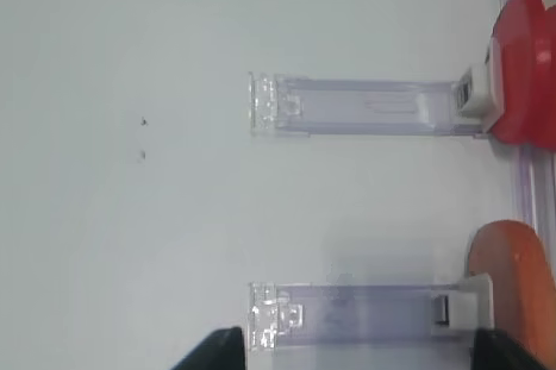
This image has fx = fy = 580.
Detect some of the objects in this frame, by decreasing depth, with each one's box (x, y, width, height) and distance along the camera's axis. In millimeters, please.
1. clear plastic slider: [249, 38, 256, 98]; 342 mm
2. clear plastic slider: [248, 275, 245, 76]; 339 mm

